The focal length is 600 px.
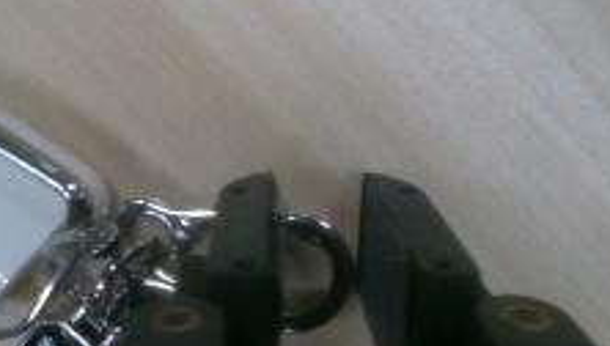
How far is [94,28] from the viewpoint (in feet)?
0.388

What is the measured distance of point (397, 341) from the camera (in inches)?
3.05

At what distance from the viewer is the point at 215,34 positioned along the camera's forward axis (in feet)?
0.390

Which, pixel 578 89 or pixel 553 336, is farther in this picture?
pixel 578 89

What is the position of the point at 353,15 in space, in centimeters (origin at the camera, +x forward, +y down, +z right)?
(11.9, -3.1, 0.9)

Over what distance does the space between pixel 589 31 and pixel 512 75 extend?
0.054 feet

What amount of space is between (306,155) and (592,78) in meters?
0.058

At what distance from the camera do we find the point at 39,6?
11.8 cm

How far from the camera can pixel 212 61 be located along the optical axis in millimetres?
119

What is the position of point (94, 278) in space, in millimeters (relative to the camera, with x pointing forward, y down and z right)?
(100, 18, -36)

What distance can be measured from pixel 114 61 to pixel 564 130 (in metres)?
0.091

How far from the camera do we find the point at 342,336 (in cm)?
12.7

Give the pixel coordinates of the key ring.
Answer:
[311,267]

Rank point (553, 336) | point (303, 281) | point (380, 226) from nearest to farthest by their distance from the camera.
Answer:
point (553, 336), point (380, 226), point (303, 281)

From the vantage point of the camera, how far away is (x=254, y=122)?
0.397 ft

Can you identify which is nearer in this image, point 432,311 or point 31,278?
point 432,311

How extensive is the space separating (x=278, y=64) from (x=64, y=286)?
0.191 feet

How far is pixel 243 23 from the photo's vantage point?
0.119 metres
